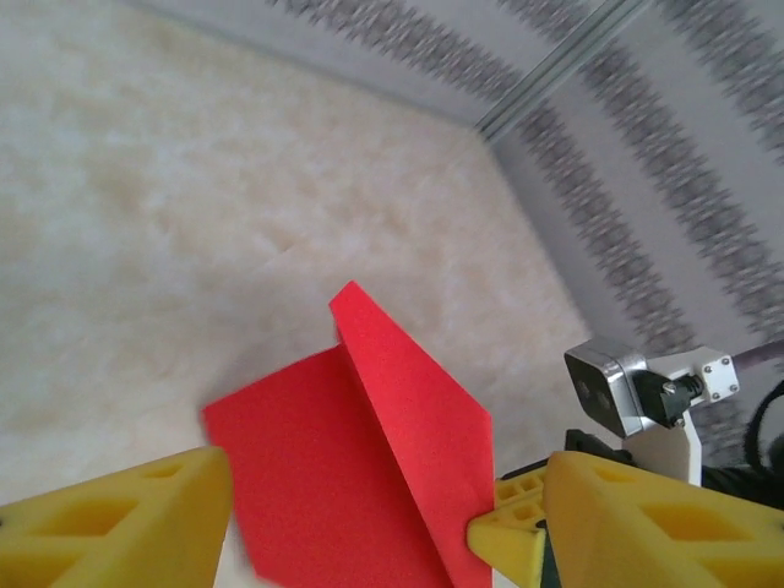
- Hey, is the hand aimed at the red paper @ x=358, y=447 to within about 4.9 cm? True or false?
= False
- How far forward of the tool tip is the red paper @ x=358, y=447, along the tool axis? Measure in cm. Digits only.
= 12.5
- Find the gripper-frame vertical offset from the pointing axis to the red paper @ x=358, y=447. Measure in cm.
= 11.1 down
